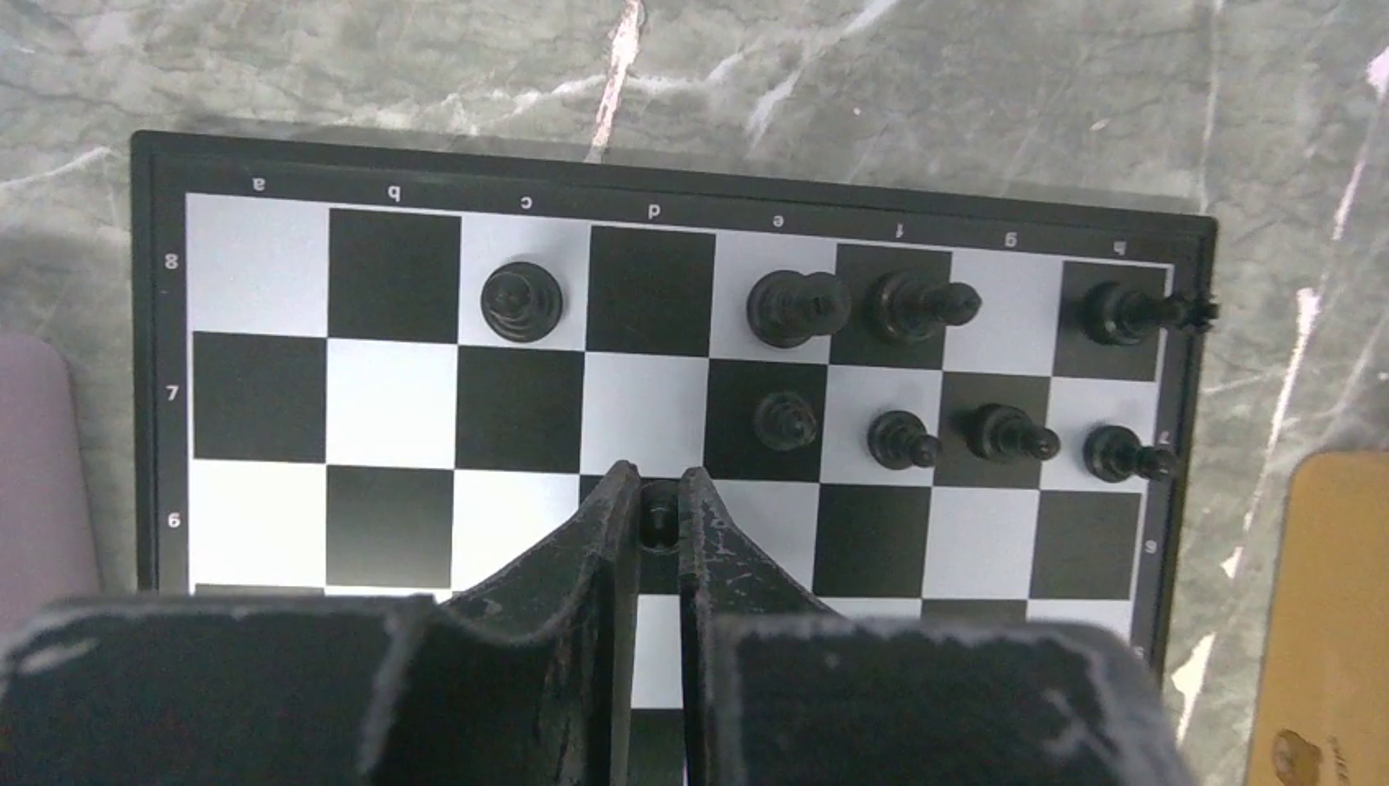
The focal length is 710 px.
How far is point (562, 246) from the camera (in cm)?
17.7
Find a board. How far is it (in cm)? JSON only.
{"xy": [374, 442], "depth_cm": 17.7}
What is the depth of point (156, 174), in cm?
16.7
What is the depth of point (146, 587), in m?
0.176
